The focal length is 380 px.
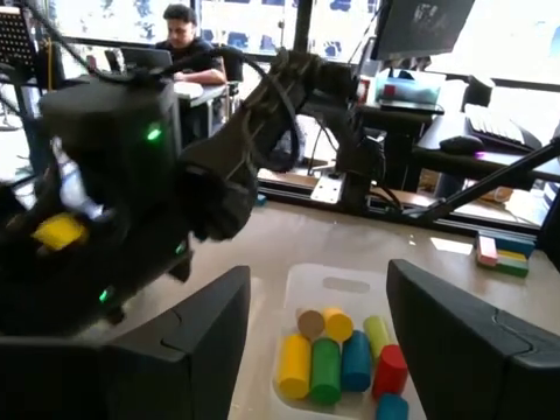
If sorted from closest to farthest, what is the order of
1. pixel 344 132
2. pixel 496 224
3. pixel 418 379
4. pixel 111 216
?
pixel 418 379 → pixel 111 216 → pixel 344 132 → pixel 496 224

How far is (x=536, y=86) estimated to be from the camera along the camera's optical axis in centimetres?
321.9

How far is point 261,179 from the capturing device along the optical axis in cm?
84.6

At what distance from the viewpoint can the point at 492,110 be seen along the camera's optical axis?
1336 millimetres

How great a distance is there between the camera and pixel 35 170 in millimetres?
2829

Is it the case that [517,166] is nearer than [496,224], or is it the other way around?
[517,166]

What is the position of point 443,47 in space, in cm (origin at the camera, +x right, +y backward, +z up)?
(54.0, -125.8, 53.7)

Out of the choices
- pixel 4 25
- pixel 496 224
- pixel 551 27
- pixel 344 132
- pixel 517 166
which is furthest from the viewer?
pixel 551 27

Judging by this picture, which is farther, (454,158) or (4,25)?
(4,25)

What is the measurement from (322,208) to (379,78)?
20.47 inches

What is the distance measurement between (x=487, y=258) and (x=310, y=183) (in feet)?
1.250

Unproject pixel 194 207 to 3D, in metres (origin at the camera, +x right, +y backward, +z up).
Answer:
(-0.061, -0.265, 0.002)

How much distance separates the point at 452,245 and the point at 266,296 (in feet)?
1.223

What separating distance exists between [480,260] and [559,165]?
1.593ft

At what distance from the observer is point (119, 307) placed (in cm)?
22.9

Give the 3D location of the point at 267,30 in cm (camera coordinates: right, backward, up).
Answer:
(-10.4, -312.7, 147.9)

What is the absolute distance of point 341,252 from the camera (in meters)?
0.632

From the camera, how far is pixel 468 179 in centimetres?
97.3

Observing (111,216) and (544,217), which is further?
(544,217)

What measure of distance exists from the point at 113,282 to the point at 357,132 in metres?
0.458

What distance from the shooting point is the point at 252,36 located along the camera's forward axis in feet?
10.386

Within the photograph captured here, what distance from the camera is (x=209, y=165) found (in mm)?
293

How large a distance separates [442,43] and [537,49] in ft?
8.385
